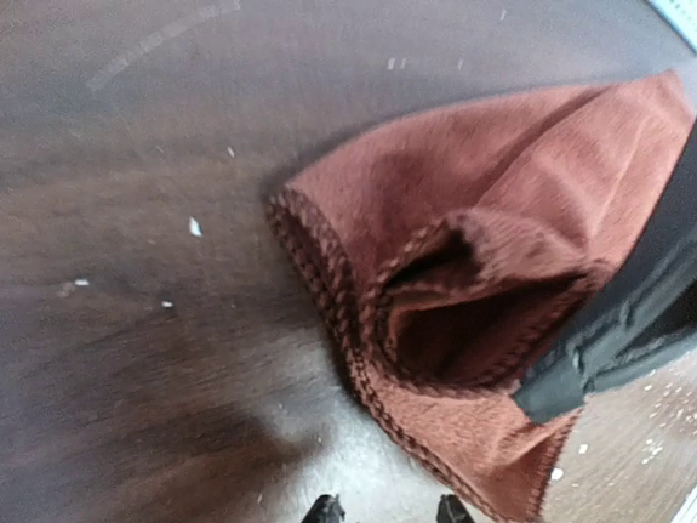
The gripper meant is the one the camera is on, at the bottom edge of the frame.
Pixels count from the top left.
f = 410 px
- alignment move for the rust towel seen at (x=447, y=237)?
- Shift it 1.3 cm to the right and 6.4 cm up.
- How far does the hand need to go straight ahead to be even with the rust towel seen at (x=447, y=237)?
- Around 2.3 cm forward.
